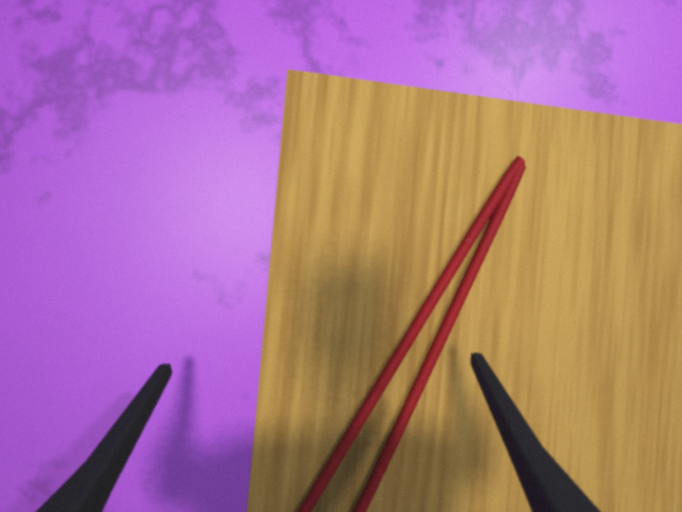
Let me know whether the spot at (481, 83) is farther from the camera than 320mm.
no
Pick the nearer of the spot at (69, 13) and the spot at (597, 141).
spot at (69, 13)
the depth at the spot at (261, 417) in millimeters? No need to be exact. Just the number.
156
